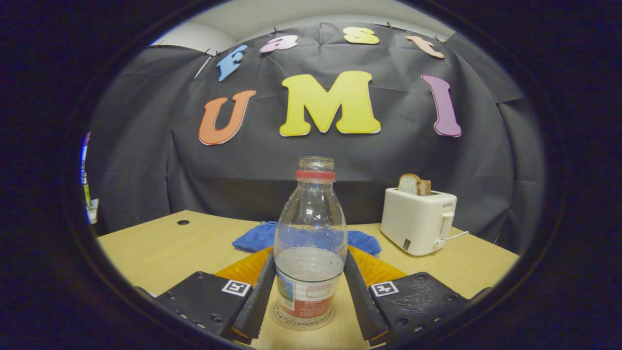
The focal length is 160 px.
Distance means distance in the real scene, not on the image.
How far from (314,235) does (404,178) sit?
418 millimetres

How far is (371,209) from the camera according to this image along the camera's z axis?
1.694 ft

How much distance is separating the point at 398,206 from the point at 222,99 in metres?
0.953

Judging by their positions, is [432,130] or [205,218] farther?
[205,218]

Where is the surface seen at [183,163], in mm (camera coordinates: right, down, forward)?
(-752, -100, 673)

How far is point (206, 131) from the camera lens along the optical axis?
648 millimetres

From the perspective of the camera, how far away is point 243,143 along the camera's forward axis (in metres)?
0.588

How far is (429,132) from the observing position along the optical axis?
0.413 meters

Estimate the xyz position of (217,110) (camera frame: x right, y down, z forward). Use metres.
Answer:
(-0.499, -0.408, 0.638)

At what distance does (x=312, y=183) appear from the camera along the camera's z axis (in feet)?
0.360

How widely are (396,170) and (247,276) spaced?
52.2 cm

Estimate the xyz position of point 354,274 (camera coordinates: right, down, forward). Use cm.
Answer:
(2.9, 7.5, 8.5)

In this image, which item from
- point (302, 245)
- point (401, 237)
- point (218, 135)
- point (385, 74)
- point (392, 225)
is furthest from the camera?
point (218, 135)

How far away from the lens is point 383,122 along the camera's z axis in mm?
463

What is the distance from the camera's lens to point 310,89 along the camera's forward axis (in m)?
0.523

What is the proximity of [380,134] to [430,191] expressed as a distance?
0.266m

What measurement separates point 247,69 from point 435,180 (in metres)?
1.100

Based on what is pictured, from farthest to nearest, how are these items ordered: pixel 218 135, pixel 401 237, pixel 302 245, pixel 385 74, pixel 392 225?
1. pixel 218 135
2. pixel 385 74
3. pixel 392 225
4. pixel 401 237
5. pixel 302 245

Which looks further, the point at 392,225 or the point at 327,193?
the point at 392,225

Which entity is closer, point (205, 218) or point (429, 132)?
point (429, 132)

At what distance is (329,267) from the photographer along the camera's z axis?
0.312ft

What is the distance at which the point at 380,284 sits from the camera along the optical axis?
6.3 centimetres

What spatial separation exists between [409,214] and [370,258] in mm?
285
